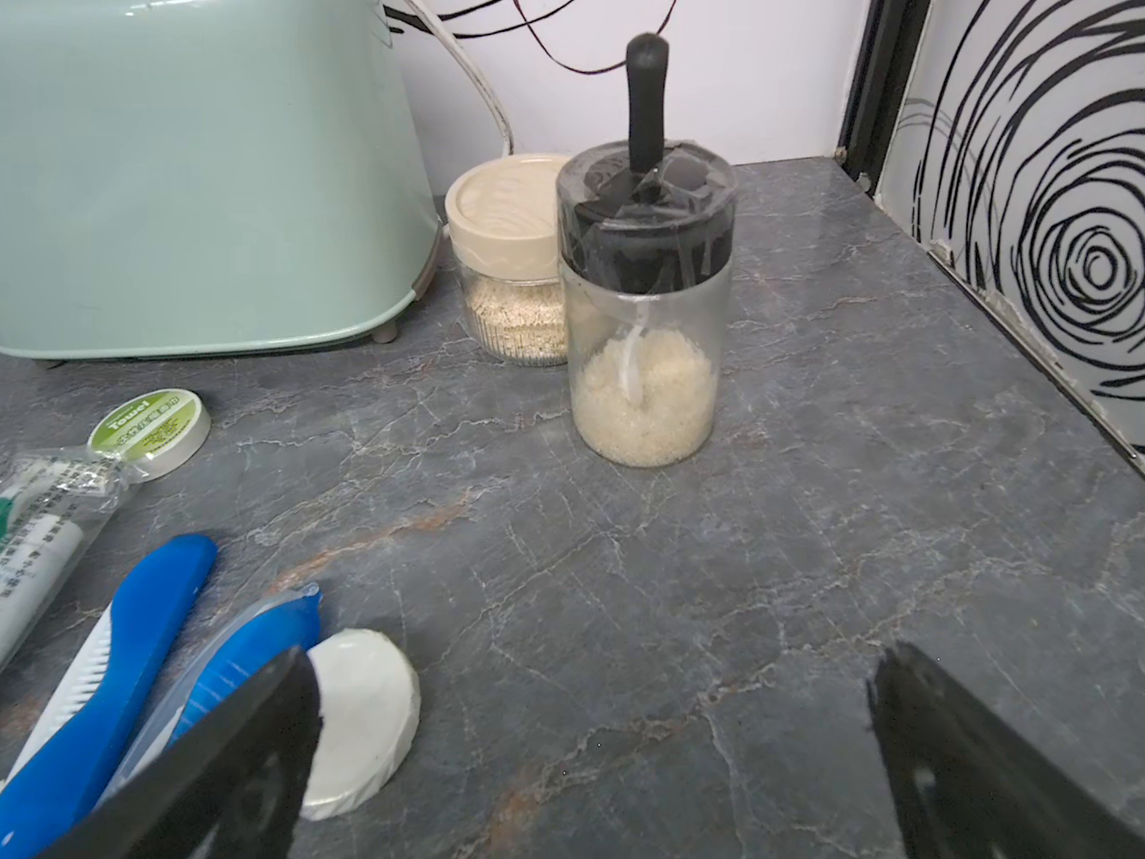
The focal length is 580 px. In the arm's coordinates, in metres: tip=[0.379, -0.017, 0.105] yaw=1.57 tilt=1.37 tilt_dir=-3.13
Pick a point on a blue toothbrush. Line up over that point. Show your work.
Blue toothbrush: pixel (78, 740)
Going straight down, the gripper lands at: (617, 850)
Error right in the picture ≈ -0.162 m
Error up in the picture ≈ 0.023 m
Picture right, in the arm's axes = (cos(yaw), sin(yaw)) = (cos(1.57), sin(1.57)) = (0.001, 1.000)
Picture up, in the arm's axes = (-sin(yaw), cos(yaw)) = (-1.000, 0.001)
Move = error right × picture right + error up × picture up = -0.162 × (0.001, 1.000) + 0.023 × (-1.000, 0.001) = (-0.023, -0.162) m
Goal = tip + move = (0.379, -0.017) + (-0.023, -0.162) = (0.356, -0.179) m
Distance to move = √((-0.023)² + (-0.162)²) = 0.164 m
Lined up before the move (within 0.02 m)? 0.164 ≥ 0.02, so no
